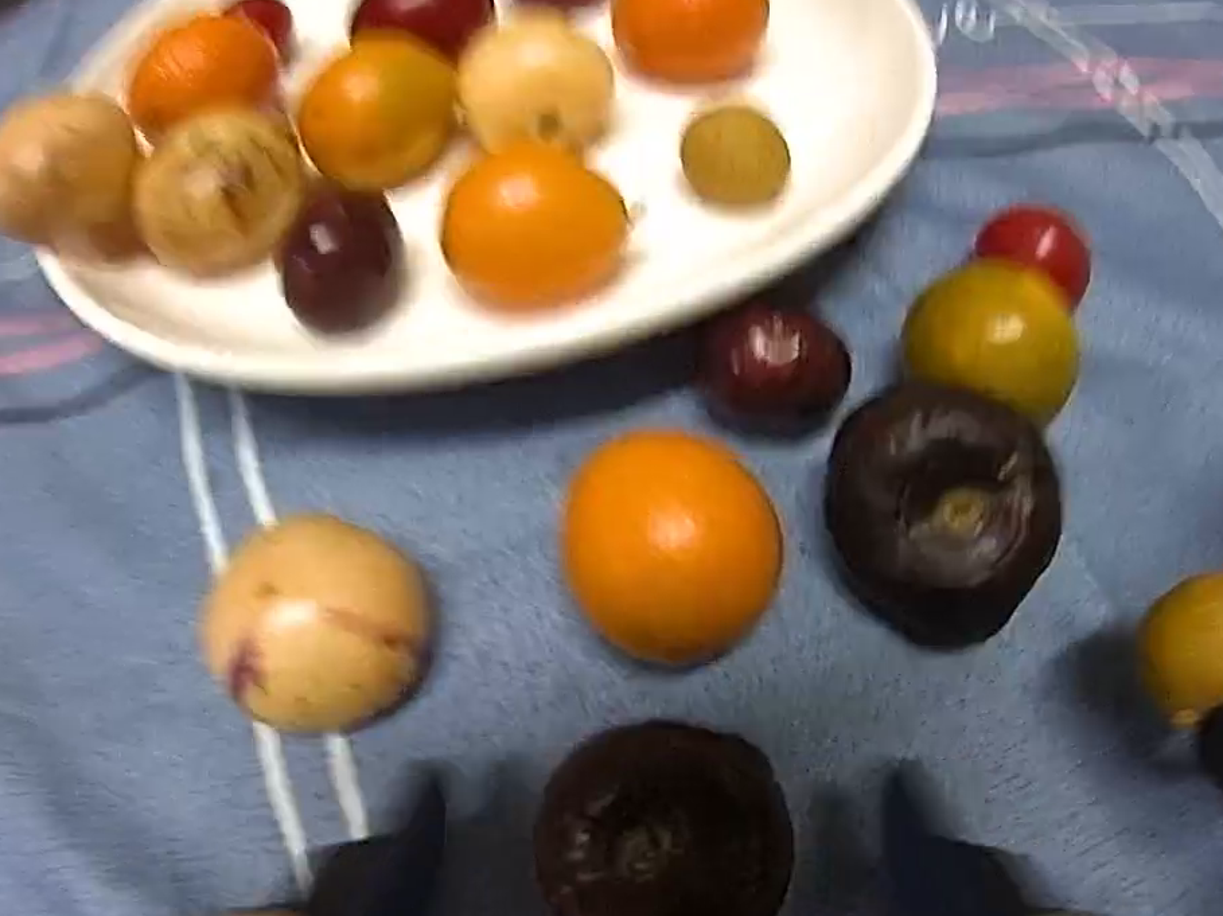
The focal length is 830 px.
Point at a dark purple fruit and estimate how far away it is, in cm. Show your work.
Position in the image: (665, 844)
Edge pixels: (536, 876), (791, 822)
Apparent size = √((791 − 536)² + (876 − 822)²) = 261 px
Physical size ≈ 4.0 cm
Distance = focal length × physical size ÷ apparent size = 830 × 4.0 ÷ 261 = 12.7 cm
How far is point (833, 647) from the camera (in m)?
0.153
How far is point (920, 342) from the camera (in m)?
0.155
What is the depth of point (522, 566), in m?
0.158
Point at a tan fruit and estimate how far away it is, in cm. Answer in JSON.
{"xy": [314, 624], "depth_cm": 12.5}
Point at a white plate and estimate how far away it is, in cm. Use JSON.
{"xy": [845, 73], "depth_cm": 20.5}
